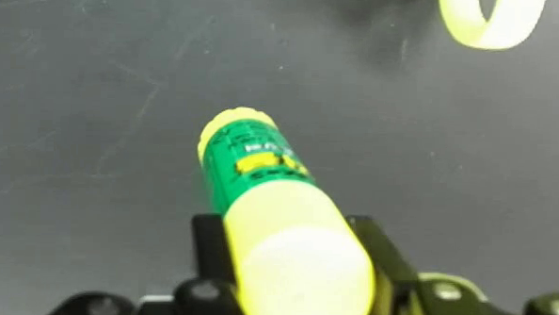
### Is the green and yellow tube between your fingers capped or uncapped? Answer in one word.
Capped

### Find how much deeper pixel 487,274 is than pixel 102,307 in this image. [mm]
Pixel 487,274 sits 319 mm further back.

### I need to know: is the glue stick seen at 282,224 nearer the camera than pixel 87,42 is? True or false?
true

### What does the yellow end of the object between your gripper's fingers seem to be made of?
It seems to be made of plastic.

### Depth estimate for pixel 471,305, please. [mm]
130 mm from the camera.

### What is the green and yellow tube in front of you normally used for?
It is normally used for sticking paper and other light materials together.

